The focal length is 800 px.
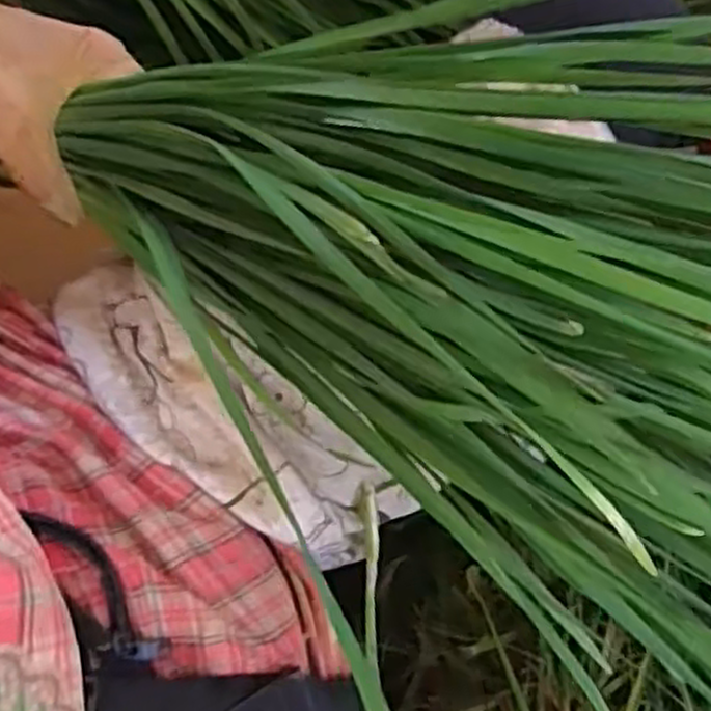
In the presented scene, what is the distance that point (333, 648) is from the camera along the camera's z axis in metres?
0.391

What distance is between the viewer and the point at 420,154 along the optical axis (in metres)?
0.313

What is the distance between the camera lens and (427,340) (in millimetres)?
345

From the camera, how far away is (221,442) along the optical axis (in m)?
0.370

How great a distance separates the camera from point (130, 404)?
36.0 cm

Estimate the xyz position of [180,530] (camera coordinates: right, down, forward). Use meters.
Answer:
(-0.066, 0.071, 0.345)

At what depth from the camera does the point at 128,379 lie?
0.367m

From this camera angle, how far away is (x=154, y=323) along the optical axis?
1.231ft

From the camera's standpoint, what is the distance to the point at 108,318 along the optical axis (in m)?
0.396

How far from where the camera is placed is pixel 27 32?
1.238 ft

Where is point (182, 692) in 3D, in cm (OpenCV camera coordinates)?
(-6.0, 12.7, 32.2)

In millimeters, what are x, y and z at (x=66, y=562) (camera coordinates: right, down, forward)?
(-102, 77, 327)
